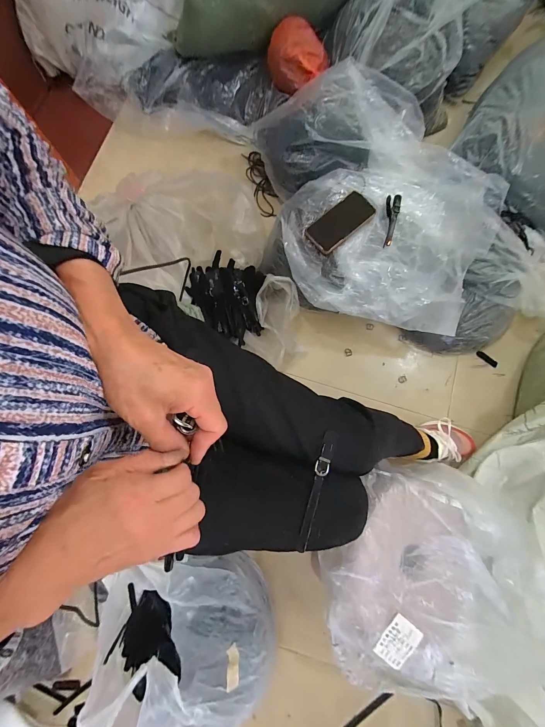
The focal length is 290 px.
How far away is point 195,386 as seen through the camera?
207 mm

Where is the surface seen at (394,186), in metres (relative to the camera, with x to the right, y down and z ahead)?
(0.301, -0.436, 0.707)

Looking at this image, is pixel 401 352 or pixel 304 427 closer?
pixel 304 427

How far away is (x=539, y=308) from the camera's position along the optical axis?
748mm

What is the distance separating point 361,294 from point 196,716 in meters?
0.767

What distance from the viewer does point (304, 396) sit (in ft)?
1.301

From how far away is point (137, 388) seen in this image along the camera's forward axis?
0.648ft

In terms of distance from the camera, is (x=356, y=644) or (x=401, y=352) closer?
(x=356, y=644)

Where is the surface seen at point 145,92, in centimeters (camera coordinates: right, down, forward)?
(-39.8, -84.8, 89.6)

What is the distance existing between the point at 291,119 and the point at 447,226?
1.603 ft

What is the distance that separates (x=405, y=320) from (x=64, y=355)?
2.156 ft

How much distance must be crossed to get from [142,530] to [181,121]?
1162mm

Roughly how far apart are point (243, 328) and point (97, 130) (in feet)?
2.961

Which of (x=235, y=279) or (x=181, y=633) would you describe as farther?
(x=235, y=279)

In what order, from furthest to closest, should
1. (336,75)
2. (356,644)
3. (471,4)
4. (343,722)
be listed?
(471,4), (336,75), (343,722), (356,644)

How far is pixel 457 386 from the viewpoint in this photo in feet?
2.597

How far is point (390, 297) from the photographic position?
648 millimetres

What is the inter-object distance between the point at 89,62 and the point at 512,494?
5.354 ft

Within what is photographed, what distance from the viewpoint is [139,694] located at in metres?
0.510

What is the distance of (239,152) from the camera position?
0.884 meters

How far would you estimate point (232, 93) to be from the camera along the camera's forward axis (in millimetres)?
845

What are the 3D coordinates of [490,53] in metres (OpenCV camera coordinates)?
(0.711, -1.010, 0.934)

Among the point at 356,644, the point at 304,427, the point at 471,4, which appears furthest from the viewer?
the point at 471,4
